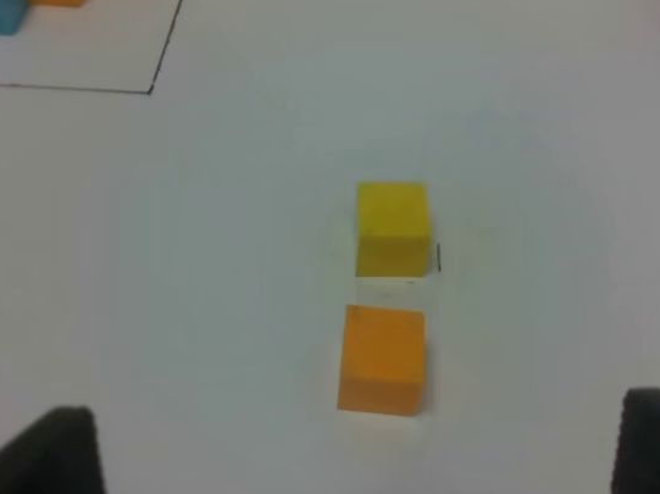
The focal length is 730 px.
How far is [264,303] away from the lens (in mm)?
415

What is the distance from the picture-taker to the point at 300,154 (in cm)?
49.2

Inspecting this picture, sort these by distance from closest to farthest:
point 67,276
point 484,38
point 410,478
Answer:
1. point 410,478
2. point 67,276
3. point 484,38

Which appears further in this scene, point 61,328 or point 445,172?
point 445,172

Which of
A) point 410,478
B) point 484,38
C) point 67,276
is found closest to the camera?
point 410,478

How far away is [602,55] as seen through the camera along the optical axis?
1.846 ft

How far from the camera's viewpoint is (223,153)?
0.491 meters

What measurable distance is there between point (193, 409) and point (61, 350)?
0.268 ft

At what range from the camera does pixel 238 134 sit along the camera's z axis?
503mm

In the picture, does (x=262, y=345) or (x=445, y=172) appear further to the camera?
(x=445, y=172)

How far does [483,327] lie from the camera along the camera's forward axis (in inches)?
16.05

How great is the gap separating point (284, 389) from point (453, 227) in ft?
0.492

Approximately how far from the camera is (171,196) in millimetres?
466

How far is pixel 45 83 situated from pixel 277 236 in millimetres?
221

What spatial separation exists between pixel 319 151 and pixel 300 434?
20.3 centimetres

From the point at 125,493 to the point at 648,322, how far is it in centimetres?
28.9

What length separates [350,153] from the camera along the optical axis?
1.618 ft

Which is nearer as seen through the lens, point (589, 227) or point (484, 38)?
point (589, 227)

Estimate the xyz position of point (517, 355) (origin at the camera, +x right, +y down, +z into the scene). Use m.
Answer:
(0.101, 0.058, 0.397)

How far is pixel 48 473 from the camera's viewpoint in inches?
3.89

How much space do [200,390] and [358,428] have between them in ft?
0.274

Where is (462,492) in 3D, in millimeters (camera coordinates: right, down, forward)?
(63, 116, 349)

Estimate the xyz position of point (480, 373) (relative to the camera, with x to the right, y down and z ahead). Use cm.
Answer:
(7.9, 6.7, 38.9)
